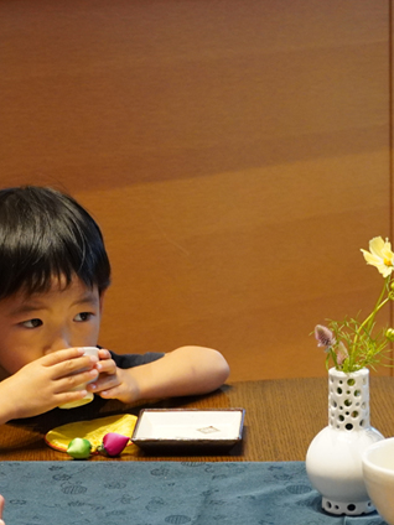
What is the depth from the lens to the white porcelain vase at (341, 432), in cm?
125.2
